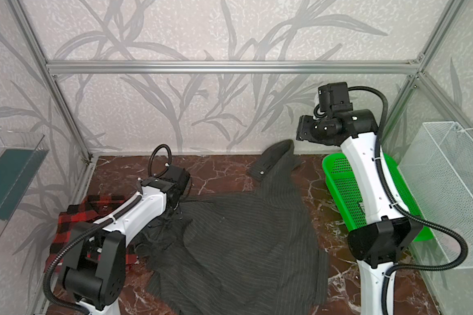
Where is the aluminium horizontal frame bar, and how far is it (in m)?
(55, 69), 0.967 m
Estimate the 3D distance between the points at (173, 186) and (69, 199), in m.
0.663
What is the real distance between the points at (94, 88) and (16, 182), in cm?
50.3
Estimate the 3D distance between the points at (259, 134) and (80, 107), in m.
0.696
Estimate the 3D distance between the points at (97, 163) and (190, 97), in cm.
47.8
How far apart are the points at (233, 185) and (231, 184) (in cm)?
1.0
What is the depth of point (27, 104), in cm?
91.9
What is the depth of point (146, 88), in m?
1.058
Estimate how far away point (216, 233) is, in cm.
100.1
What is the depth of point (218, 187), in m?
1.156
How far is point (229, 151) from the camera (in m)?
1.290
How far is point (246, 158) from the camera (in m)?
1.237
